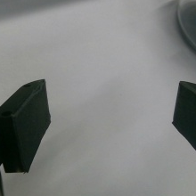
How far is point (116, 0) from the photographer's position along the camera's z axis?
0.771ft

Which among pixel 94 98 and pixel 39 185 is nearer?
pixel 39 185

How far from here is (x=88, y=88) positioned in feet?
0.56

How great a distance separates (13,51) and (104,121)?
100 millimetres

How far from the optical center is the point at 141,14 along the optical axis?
23.6cm

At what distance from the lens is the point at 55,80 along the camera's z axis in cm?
16.6

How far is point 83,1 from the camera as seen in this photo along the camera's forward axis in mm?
219

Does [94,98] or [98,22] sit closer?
[94,98]

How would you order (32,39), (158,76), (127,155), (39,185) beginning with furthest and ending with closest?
(158,76)
(32,39)
(127,155)
(39,185)

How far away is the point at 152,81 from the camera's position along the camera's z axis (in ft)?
0.63

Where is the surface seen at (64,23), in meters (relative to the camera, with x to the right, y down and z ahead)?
(-0.034, -0.076, 0.197)

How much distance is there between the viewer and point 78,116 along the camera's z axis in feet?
0.52

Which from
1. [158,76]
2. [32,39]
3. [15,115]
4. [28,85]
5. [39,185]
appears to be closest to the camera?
[15,115]

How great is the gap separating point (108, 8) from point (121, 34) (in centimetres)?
3.9

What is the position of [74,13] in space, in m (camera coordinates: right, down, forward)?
(-0.025, -0.090, 0.206)

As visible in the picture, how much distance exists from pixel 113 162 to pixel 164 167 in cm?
4.4

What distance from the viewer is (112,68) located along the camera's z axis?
18.8 cm

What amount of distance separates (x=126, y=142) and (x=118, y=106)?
0.104ft

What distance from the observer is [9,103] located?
0.08 meters

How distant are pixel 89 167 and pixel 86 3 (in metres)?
0.18

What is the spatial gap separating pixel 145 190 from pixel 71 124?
0.246 feet

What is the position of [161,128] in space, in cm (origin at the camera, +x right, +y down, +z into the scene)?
(5.7, 2.7, 17.2)

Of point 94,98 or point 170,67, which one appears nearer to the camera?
point 94,98
